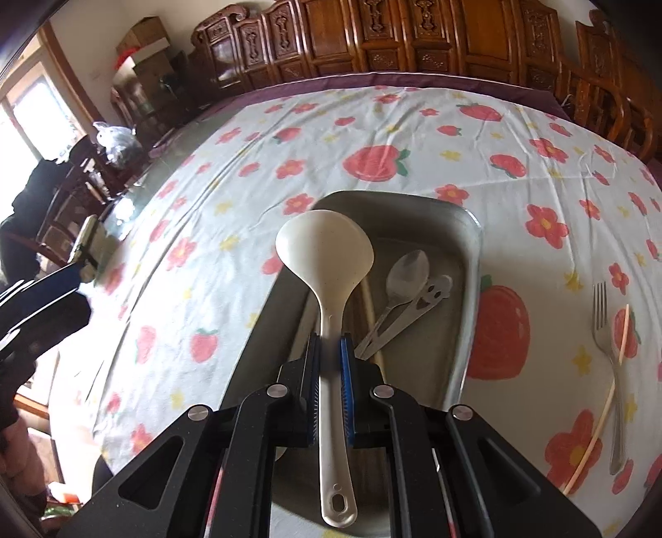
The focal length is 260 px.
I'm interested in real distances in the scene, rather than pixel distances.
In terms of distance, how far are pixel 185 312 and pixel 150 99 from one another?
175.7 cm

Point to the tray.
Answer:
(471, 265)

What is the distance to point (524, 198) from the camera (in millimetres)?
204

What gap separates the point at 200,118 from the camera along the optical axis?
1104 mm

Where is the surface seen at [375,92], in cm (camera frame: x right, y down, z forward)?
(9.4, -37.8, 41.0)

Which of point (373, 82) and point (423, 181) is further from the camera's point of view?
point (373, 82)

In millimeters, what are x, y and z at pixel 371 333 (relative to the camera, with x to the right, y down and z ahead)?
(30, 39, 179)

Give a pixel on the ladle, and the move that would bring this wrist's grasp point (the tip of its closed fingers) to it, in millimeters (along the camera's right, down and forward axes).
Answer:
(327,256), offset (-2, -48, -5)

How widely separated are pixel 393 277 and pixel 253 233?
0.16m

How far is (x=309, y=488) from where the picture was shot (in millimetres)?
131

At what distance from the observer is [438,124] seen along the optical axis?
11.94 inches

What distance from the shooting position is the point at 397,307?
185 mm

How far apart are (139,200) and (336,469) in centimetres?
66.2

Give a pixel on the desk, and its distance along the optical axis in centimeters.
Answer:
(413, 124), 31.4 centimeters

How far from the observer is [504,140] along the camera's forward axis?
0.26 m

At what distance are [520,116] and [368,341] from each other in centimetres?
46.6

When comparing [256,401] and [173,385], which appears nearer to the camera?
[256,401]

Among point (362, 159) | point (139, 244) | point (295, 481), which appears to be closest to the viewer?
point (295, 481)

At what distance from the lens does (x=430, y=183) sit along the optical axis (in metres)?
0.24

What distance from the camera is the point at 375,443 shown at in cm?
6.6
